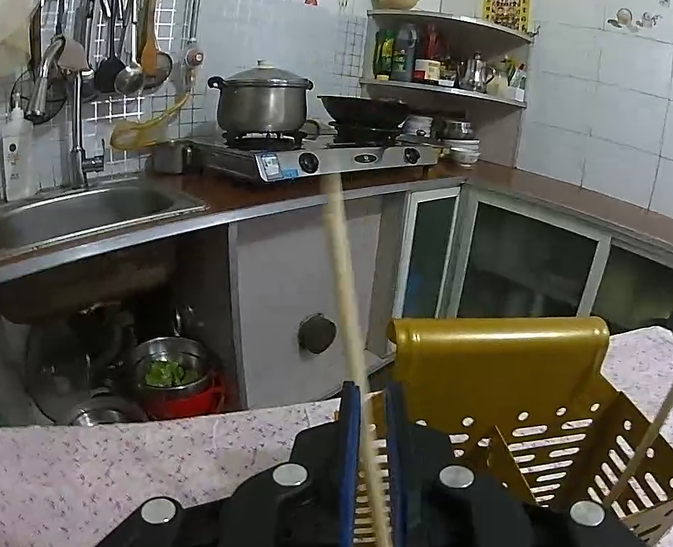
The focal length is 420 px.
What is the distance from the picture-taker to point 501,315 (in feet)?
4.831

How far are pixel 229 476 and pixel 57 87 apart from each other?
3.575 ft

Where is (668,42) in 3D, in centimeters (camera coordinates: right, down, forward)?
(131.4, -97.3, 112.8)

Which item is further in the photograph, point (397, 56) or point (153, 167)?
point (397, 56)

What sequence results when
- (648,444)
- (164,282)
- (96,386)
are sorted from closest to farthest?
(648,444), (164,282), (96,386)

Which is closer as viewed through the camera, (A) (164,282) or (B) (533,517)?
(B) (533,517)

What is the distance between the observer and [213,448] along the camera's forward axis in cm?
29.0

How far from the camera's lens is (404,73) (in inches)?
64.72

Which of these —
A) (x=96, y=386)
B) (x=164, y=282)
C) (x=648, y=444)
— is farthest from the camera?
(x=96, y=386)

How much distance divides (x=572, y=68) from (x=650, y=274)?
1.005 m

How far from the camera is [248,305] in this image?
39.53 inches

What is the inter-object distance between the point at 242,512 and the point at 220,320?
3.149 feet

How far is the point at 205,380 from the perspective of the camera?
0.985 metres

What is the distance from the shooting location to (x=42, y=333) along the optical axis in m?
1.027

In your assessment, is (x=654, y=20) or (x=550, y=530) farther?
(x=654, y=20)

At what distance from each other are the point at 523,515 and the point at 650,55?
193.5 cm

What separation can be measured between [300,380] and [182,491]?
1.033 meters

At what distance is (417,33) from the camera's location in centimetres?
157.7

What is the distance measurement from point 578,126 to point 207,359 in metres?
1.704

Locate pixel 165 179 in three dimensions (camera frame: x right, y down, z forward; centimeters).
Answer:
(-47.8, -26.4, 109.4)

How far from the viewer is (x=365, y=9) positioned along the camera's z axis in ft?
5.132

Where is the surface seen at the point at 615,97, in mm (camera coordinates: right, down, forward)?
(1148, -762, 1387)

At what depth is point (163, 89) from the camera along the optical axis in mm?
1135
